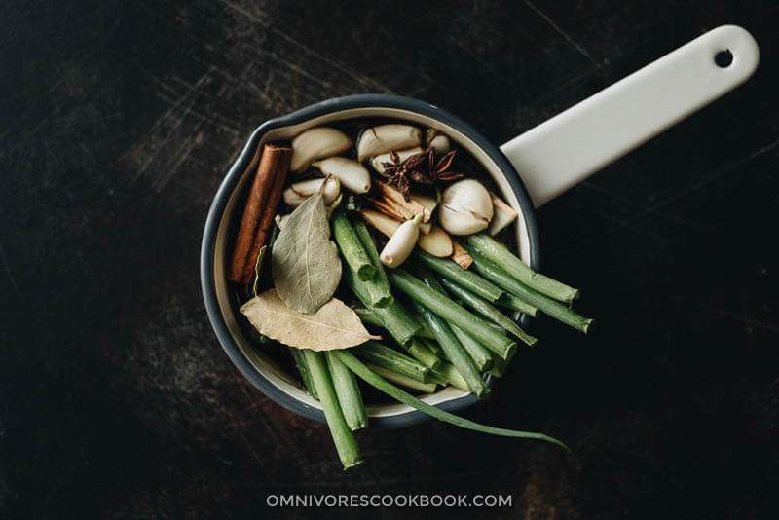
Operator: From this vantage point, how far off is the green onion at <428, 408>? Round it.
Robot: Approximately 39 centimeters.
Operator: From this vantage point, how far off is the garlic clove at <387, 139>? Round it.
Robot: Approximately 42 centimeters.
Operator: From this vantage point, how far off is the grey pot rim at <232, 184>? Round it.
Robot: Approximately 39 centimeters.
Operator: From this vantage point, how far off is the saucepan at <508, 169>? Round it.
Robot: Approximately 40 centimeters.
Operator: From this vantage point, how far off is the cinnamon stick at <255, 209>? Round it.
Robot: Approximately 42 centimeters.
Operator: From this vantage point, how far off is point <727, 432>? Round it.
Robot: Approximately 50 centimeters.
